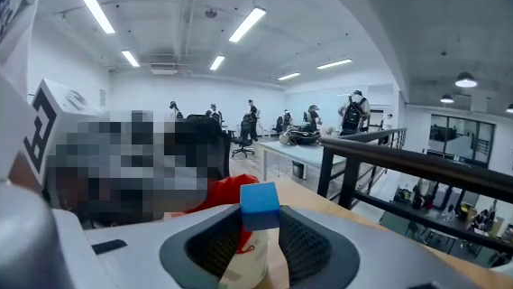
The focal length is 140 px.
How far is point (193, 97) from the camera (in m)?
4.78
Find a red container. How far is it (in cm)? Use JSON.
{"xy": [217, 191], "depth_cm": 31.9}
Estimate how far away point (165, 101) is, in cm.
428.2
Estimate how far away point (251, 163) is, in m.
3.31
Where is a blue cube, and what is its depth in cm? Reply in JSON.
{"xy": [260, 204], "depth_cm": 8.2}
